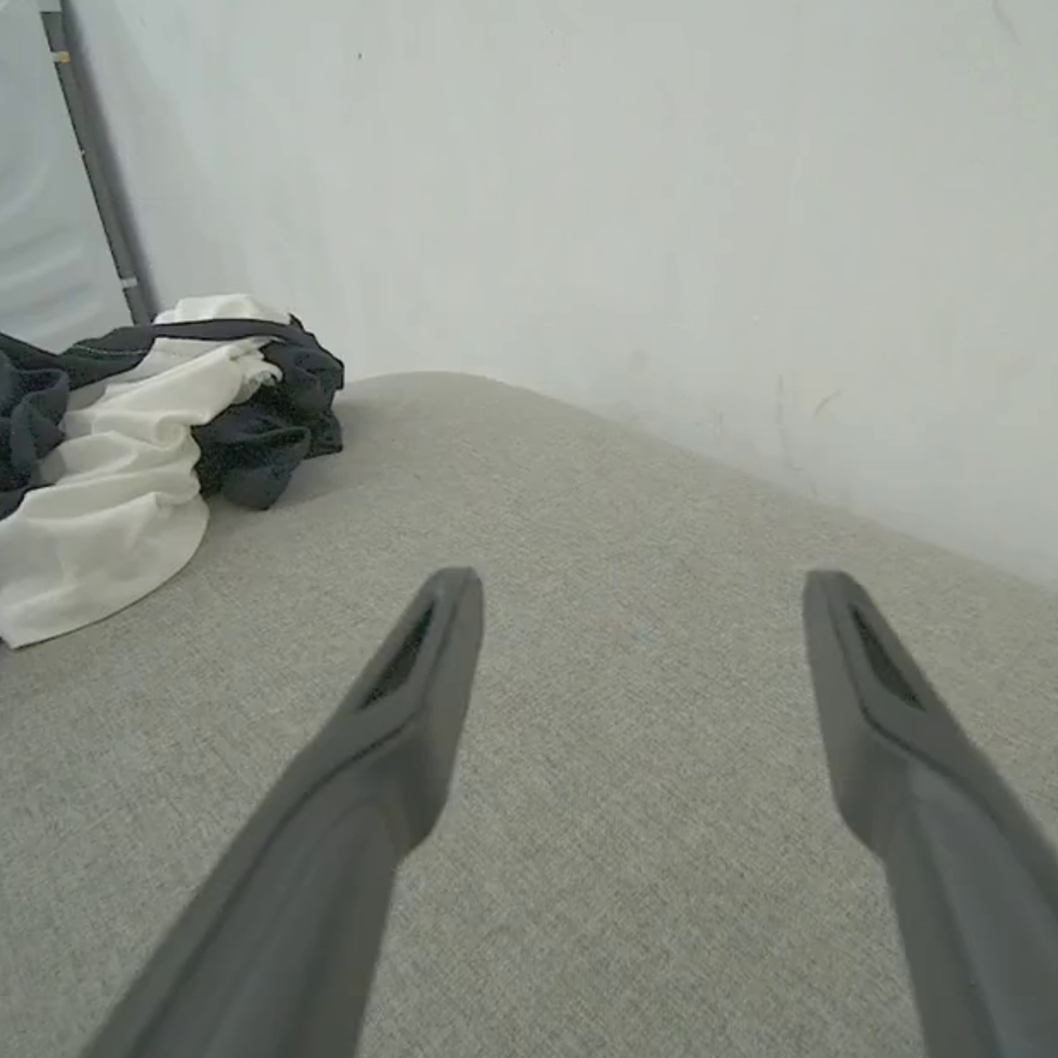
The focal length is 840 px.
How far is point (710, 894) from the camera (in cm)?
21.8
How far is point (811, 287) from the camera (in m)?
0.533
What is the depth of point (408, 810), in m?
0.082
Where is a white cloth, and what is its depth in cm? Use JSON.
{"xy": [83, 551], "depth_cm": 32.9}
